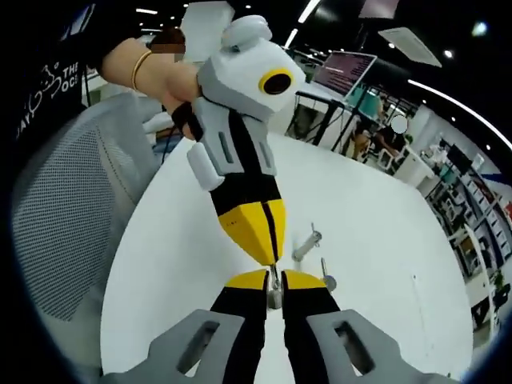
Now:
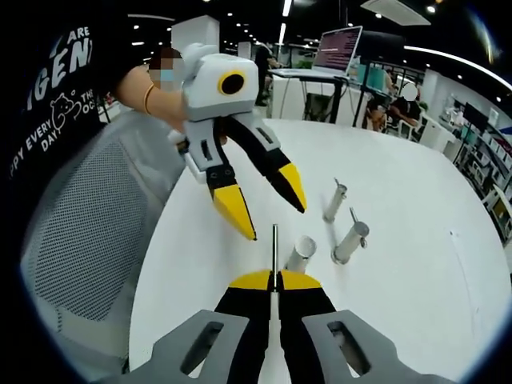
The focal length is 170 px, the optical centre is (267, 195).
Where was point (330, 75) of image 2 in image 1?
[328, 97]
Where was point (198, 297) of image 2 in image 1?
[164, 315]
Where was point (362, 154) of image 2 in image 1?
[341, 185]
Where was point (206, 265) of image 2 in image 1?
[173, 285]
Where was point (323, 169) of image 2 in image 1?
[300, 197]
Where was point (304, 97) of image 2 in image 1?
[295, 106]
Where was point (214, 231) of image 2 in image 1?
[182, 250]
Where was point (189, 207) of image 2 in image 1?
[158, 217]
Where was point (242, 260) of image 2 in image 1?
[208, 285]
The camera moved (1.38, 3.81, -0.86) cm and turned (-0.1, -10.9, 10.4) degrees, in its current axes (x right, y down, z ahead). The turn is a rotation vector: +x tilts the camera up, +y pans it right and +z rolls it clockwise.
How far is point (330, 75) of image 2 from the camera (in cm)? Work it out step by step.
Match in image 1: (328, 97)
Lens distortion: too large to triangulate
Depth by eye ≈ 45.0 cm
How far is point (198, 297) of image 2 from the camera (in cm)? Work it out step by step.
Match in image 1: (164, 315)
Lens distortion: too large to triangulate
Depth by eye ≈ 15.3 cm
